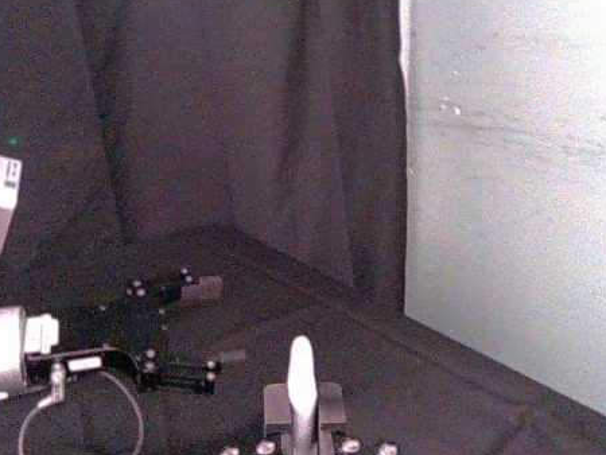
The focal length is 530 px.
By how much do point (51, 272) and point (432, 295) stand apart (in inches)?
25.75

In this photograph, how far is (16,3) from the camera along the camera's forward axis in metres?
0.660

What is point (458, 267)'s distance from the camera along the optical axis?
3.061 feet

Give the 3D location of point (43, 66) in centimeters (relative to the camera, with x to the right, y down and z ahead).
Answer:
(-36.1, -22.4, 70.3)

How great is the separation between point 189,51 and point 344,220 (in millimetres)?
403

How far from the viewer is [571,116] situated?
719 millimetres

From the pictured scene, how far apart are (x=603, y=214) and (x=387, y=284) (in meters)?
0.389

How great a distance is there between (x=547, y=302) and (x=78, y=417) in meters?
0.669

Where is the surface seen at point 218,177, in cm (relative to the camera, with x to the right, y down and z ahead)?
(-14.5, -8.7, 89.9)

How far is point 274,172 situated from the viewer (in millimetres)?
922

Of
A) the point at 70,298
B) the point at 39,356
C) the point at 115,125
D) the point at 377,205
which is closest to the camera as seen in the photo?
the point at 39,356

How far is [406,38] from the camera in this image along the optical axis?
876mm

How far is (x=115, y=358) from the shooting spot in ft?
1.250

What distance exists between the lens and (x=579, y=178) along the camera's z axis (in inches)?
28.93

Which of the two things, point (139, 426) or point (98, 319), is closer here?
point (98, 319)

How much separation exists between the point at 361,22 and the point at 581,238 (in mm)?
460

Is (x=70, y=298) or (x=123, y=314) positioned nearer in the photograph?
(x=123, y=314)

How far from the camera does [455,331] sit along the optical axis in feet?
3.209

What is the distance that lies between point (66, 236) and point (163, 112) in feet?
0.806

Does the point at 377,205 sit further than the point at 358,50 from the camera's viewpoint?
Yes

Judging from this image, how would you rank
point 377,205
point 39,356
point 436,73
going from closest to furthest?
1. point 39,356
2. point 436,73
3. point 377,205

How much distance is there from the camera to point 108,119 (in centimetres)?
77.7

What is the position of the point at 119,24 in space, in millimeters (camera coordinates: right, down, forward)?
(-266, -294, 735)
